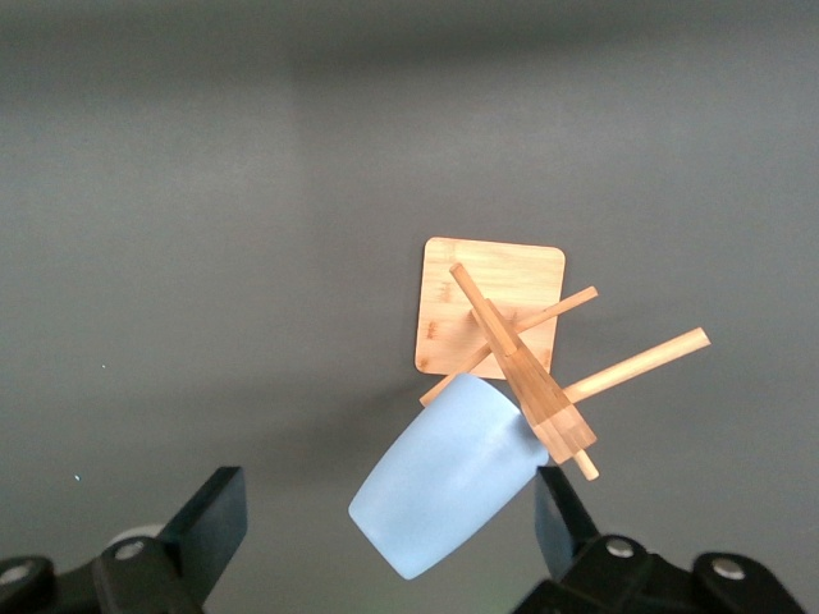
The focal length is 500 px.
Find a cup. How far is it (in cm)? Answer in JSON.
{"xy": [465, 457], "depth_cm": 26.7}
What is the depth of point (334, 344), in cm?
59.8
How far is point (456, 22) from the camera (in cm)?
53.2
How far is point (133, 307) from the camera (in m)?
0.593
